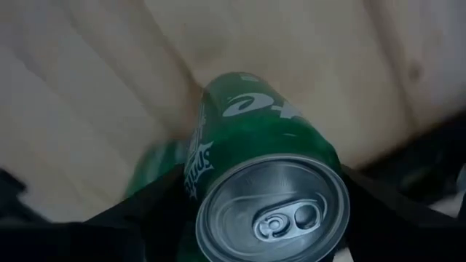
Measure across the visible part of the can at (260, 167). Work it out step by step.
Real span ≈ 5.4 cm
Opposite edges: (185, 167), (339, 167)
Span in the image = 339 - 185 = 154 px
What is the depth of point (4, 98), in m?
0.173
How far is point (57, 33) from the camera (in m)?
0.158
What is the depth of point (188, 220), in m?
0.084
